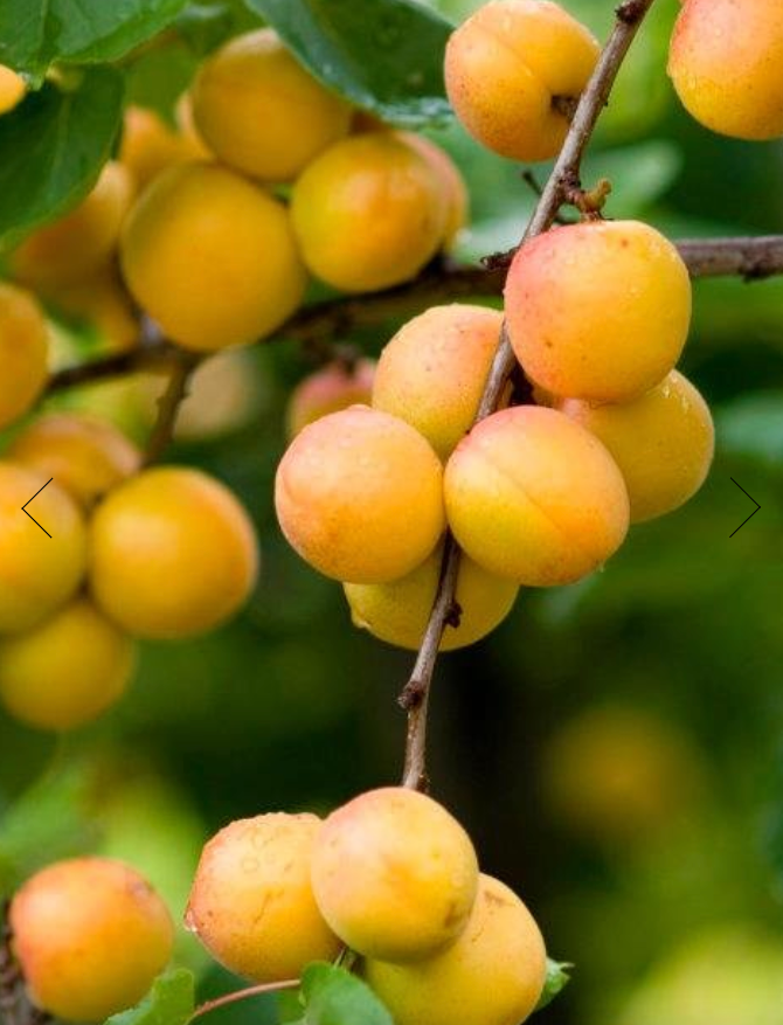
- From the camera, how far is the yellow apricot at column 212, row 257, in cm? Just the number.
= 91.4
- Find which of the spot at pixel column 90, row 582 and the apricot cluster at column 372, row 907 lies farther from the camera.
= spot at pixel column 90, row 582
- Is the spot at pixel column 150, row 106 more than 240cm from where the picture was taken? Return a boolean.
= False
